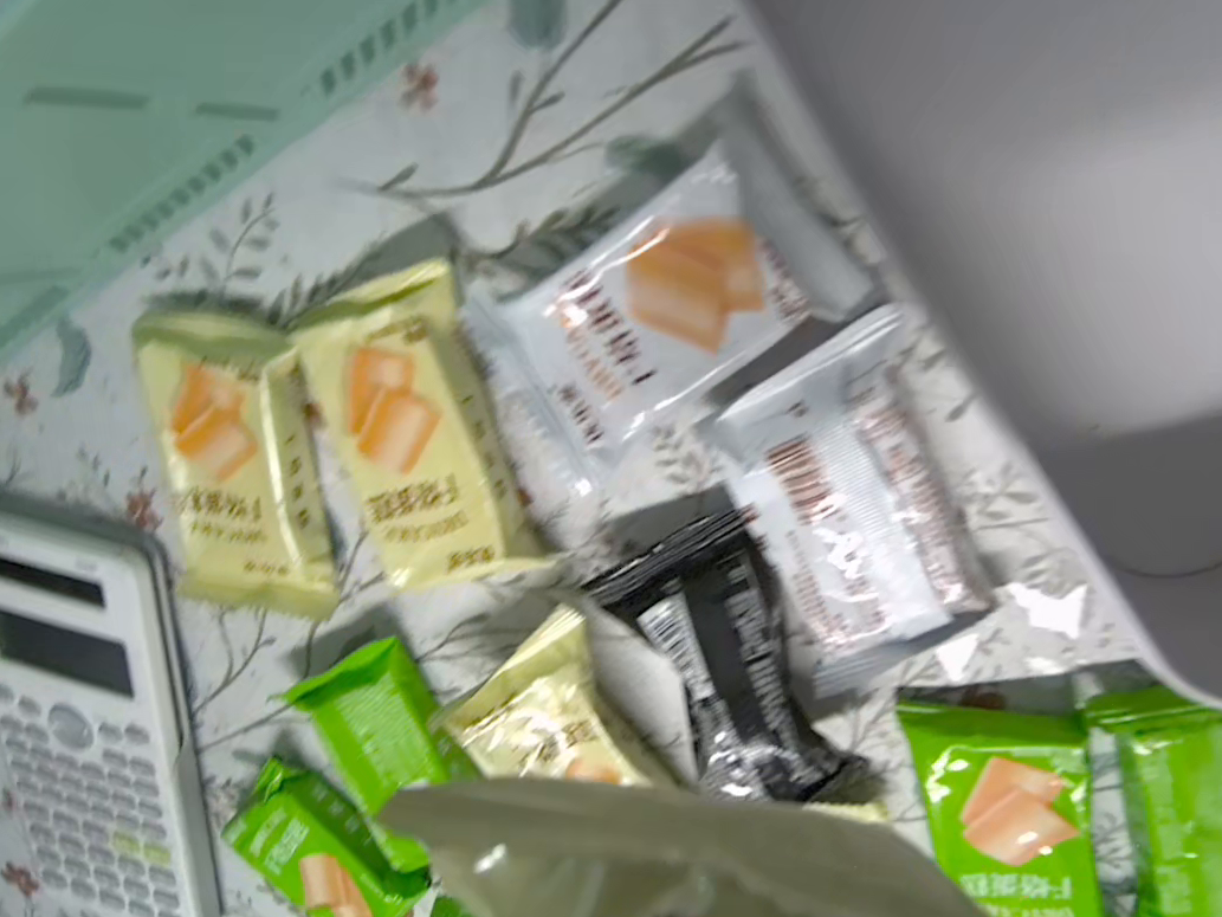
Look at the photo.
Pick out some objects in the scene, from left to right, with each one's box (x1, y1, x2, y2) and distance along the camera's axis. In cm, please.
- green snack packet: [282, 639, 478, 871]; 25.7 cm
- white snack packet: [476, 101, 871, 482]; 17.9 cm
- black snack packet: [584, 511, 865, 803]; 20.8 cm
- white snack packet: [704, 305, 991, 679]; 19.1 cm

